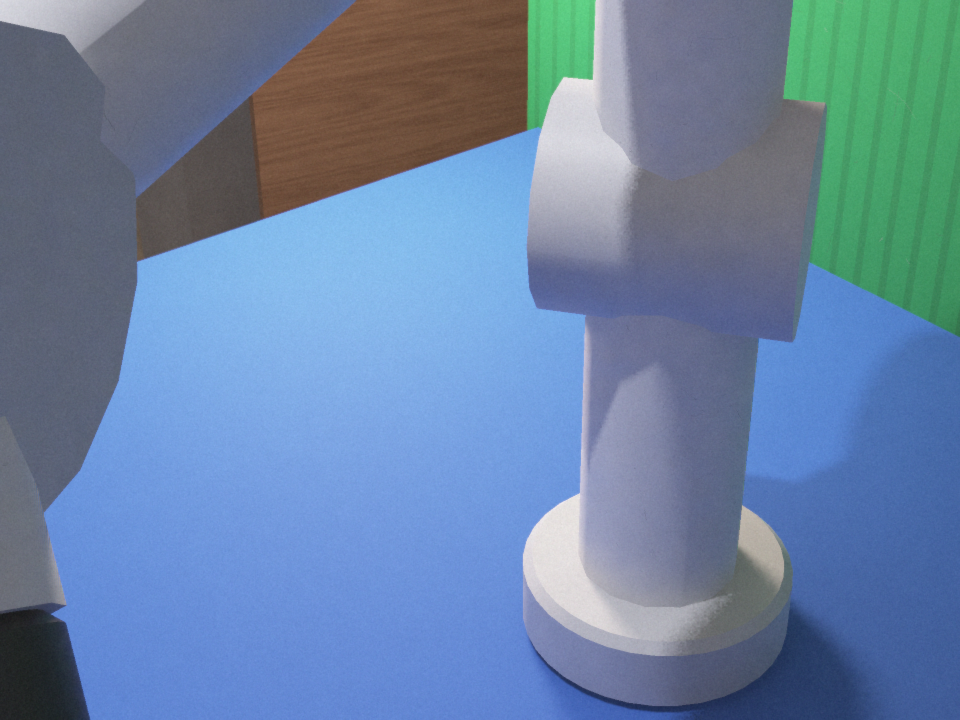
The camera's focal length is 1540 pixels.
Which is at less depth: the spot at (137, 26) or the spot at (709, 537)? spot at (137, 26)
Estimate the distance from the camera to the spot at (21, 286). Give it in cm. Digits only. 25.2
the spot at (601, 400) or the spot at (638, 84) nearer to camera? spot at (638, 84)
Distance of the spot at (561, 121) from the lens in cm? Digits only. 53.6
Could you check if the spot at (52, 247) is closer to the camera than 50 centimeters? Yes
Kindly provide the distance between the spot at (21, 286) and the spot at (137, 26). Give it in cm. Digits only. 5.3
